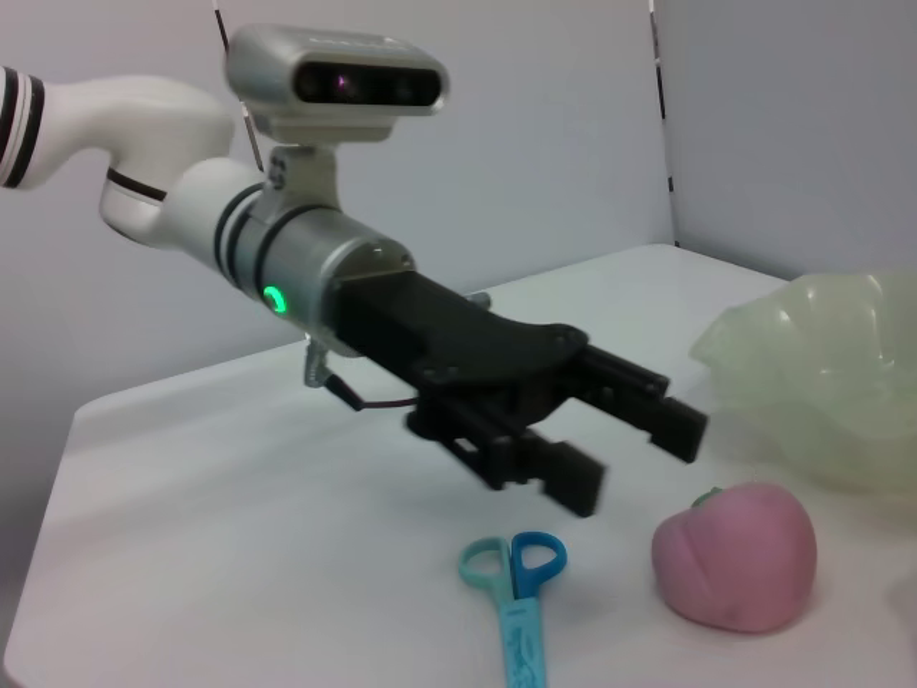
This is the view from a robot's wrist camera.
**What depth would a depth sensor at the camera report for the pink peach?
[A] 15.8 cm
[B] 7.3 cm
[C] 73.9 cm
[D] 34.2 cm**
D

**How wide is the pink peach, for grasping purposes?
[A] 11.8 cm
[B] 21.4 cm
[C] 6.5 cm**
C

